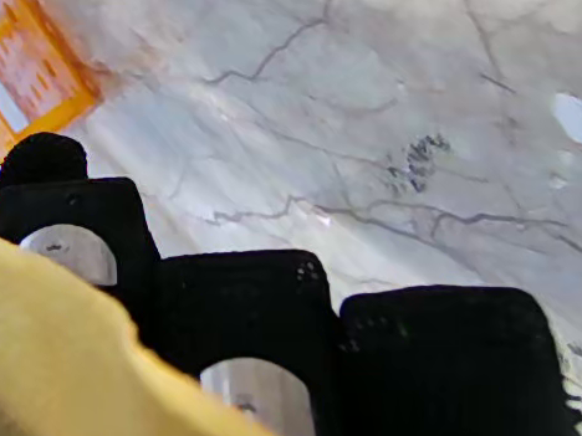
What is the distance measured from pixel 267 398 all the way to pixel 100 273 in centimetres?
2.5

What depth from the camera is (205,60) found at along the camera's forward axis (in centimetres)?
22.5

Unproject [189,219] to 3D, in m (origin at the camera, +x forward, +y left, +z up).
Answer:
(0.367, 0.055, -0.001)

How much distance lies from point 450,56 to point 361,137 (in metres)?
0.05

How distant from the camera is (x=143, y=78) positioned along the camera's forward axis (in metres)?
0.28

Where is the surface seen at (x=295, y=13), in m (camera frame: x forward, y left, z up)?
(0.169, 0.000, 0.050)

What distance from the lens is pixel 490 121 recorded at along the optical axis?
0.475 feet

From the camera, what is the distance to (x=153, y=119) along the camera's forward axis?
1.011ft

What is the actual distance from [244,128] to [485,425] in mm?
175

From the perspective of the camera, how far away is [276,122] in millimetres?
214

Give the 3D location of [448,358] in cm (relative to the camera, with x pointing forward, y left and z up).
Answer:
(7.5, -1.5, -1.4)

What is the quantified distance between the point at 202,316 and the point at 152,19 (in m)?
0.18

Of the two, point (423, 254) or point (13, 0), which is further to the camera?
point (13, 0)

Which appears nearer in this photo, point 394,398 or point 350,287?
point 394,398

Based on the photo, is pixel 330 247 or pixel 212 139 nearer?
pixel 330 247

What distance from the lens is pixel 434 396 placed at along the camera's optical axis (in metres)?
0.07

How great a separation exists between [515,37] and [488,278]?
74 mm

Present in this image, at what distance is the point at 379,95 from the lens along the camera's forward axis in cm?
16.7

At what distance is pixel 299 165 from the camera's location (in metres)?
0.22

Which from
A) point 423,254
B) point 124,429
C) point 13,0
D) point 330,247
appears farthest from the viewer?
point 13,0

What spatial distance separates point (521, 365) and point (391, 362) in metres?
0.01

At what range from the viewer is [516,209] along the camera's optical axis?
15.8cm

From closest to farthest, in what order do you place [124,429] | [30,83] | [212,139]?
1. [124,429]
2. [212,139]
3. [30,83]
